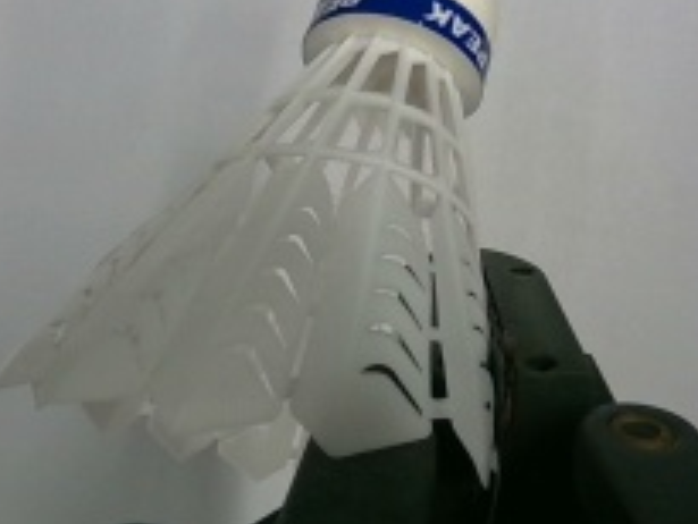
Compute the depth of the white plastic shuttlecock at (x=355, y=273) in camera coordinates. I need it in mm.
81 millimetres
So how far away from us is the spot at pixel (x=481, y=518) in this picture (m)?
0.078 metres
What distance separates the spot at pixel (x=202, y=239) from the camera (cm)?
8.9 centimetres
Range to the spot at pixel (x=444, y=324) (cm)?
8.3 centimetres
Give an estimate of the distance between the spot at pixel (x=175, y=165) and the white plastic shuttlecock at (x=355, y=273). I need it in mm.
158 millimetres
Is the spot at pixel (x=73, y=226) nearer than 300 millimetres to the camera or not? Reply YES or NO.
YES
